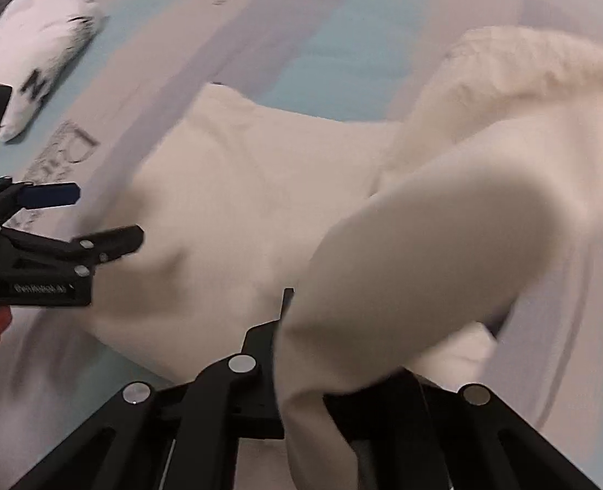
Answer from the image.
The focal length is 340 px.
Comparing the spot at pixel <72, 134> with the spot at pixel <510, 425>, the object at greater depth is the spot at pixel <72, 134>.
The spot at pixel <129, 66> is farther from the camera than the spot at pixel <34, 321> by 12.9 cm.
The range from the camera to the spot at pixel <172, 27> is 45.6 cm.
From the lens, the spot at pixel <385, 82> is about 41.0 cm away.
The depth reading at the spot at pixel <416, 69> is 41.5 cm.
